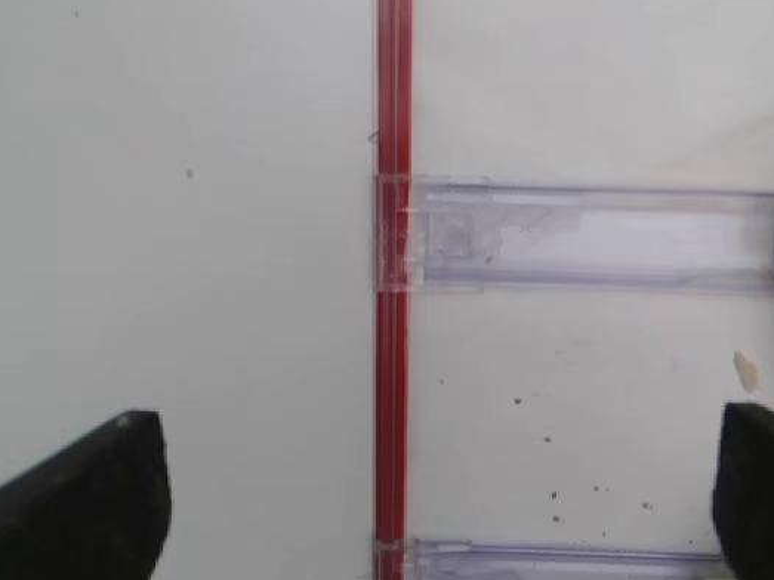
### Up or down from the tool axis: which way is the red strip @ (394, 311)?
down

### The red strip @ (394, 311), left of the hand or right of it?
left

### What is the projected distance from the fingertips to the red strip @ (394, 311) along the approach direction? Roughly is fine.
5 inches

